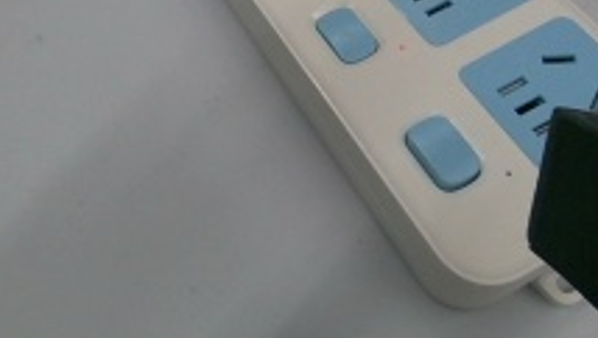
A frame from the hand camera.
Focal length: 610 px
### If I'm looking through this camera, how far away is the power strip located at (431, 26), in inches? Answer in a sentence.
Seen from the camera, the power strip located at (431, 26) lies at a depth of 6.7 in.

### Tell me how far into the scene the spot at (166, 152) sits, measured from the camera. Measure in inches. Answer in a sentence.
In camera coordinates, the spot at (166, 152) has a depth of 7.5 in.

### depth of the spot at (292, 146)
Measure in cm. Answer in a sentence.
The spot at (292, 146) lies at roughly 18.9 cm from the camera.

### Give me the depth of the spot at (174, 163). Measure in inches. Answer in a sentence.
Looking through the camera, the spot at (174, 163) is about 7.4 in away.

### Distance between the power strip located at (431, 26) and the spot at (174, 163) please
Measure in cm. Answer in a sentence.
The segment joining the power strip located at (431, 26) and the spot at (174, 163) has a length of 8.6 cm.

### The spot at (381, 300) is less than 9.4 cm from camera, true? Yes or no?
no

